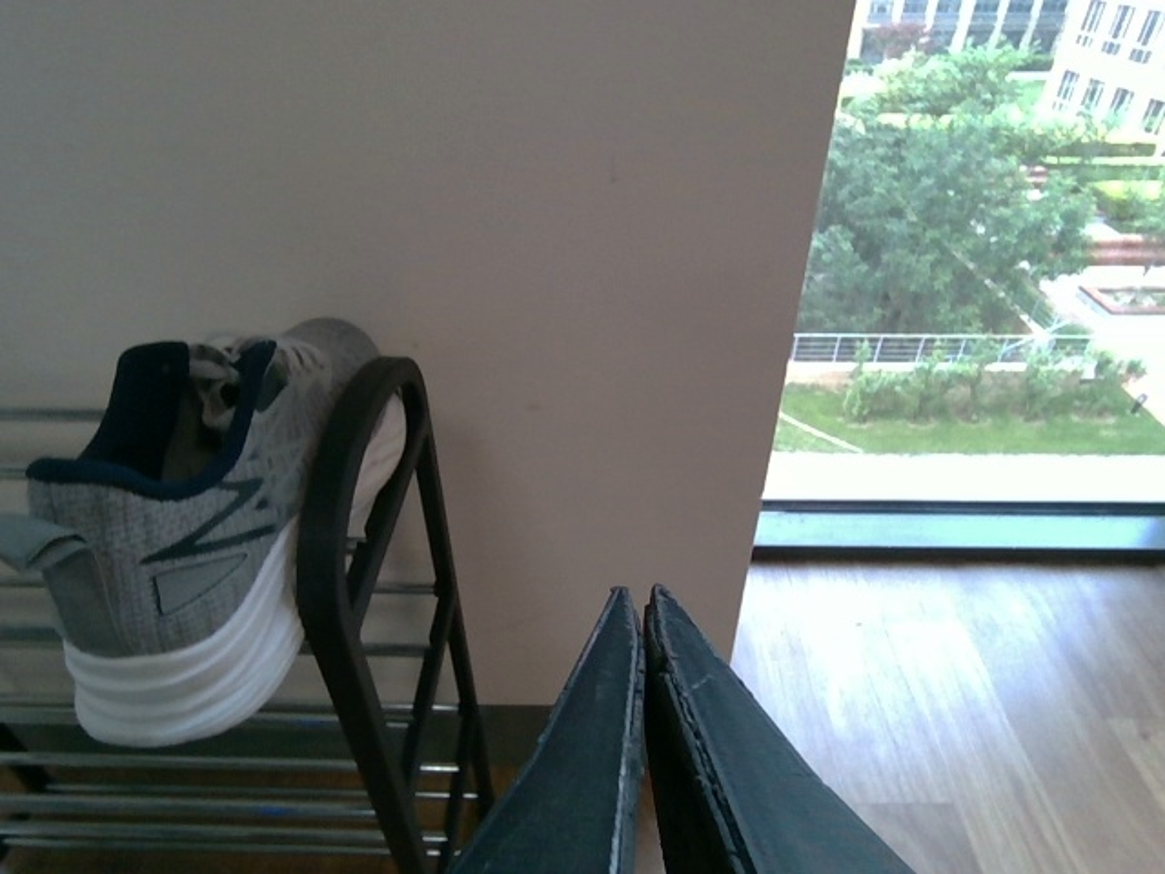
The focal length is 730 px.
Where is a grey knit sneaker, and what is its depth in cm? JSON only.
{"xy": [184, 490], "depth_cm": 25.2}
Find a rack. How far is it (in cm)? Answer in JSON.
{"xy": [386, 791], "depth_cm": 39.1}
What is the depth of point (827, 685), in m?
0.890
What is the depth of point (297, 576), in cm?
30.2
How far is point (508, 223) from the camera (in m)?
0.428
